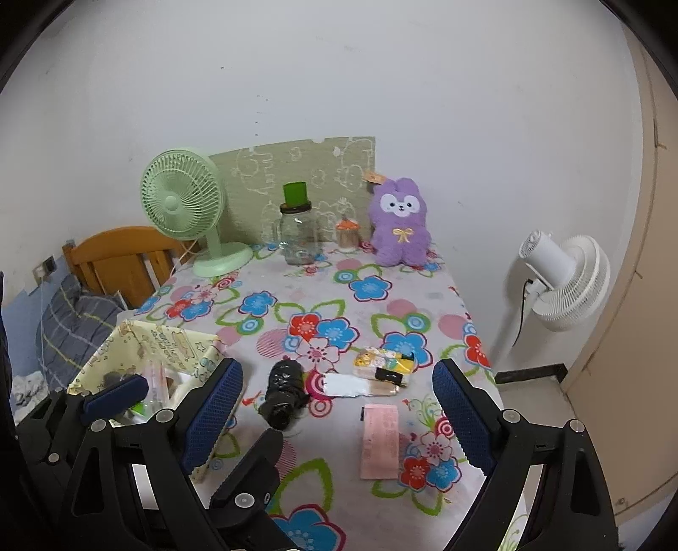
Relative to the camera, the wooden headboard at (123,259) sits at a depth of 78.3 centimeters.
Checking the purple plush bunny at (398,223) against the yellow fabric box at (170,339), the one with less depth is the yellow fabric box.
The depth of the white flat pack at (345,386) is 30.5 centimeters.
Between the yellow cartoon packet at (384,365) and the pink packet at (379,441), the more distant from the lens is the yellow cartoon packet.
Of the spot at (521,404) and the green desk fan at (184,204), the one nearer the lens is the green desk fan at (184,204).
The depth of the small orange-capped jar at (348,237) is 63.1 centimeters.
